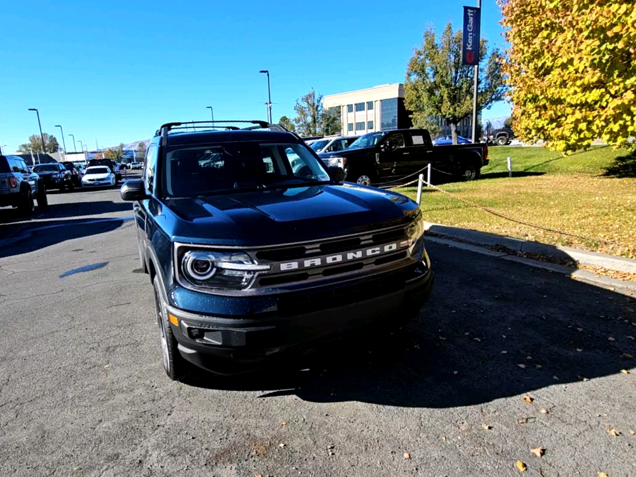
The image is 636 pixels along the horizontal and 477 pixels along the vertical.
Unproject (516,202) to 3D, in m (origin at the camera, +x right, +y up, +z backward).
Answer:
(4.46, 0.82, -9.95)

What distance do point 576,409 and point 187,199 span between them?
3012 millimetres

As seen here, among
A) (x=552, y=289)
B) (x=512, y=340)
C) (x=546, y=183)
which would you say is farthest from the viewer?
(x=546, y=183)

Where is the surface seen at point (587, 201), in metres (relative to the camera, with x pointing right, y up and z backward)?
(5.84, 0.82, -9.70)

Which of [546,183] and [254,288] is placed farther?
[546,183]

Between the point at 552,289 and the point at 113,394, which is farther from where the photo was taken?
the point at 552,289

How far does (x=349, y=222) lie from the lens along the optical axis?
2.63 metres

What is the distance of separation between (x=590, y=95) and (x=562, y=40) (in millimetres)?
857

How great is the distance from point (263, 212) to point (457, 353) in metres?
1.92

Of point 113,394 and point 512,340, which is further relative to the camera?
point 512,340

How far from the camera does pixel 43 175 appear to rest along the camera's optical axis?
68.8 ft

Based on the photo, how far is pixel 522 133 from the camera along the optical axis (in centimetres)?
1275

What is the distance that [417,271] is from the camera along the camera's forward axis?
294 cm

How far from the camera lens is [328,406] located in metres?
2.79

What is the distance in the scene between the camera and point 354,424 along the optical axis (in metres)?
2.61

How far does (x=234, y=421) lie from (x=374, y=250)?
54.8 inches

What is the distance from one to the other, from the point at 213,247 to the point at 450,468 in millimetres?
1727

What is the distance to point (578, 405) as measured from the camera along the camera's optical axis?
2782 millimetres

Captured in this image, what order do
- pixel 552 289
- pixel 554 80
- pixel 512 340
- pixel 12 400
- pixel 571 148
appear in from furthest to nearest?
pixel 571 148
pixel 554 80
pixel 552 289
pixel 512 340
pixel 12 400

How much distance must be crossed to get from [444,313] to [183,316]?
2668 millimetres

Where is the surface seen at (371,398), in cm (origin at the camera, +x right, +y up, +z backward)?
(35, -106, -287)

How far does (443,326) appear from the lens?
3.88 metres

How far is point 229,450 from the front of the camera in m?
2.40
